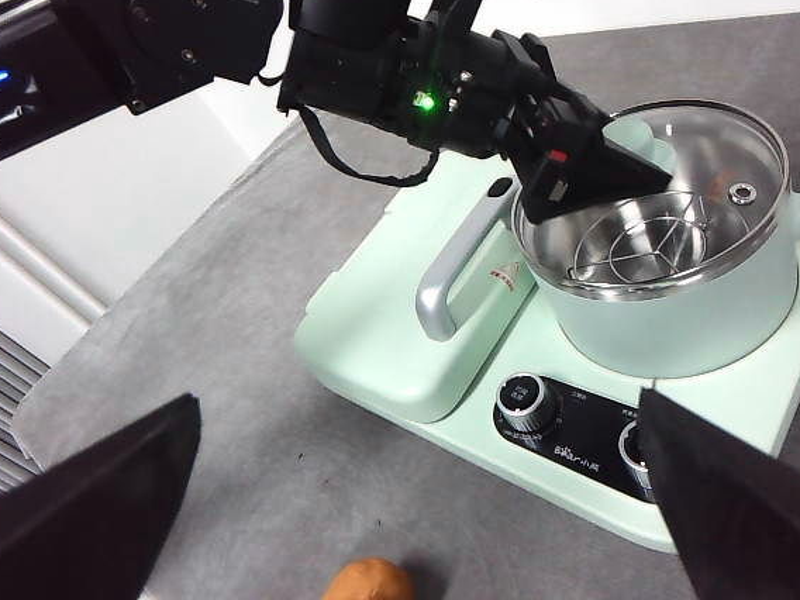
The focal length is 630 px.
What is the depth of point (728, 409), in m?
0.359
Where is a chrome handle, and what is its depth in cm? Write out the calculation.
Pixel: (493, 209)
Endpoints: (425, 333), (495, 182)
Apparent size = √((495 - 425)² + (333 - 182)²) = 166 px
Actual size ≈ 12.5 cm
Depth = focal length · actual size / apparent size = 630 · 12.5 / 166 = 47.4 cm
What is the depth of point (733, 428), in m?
0.351
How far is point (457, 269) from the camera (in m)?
0.440
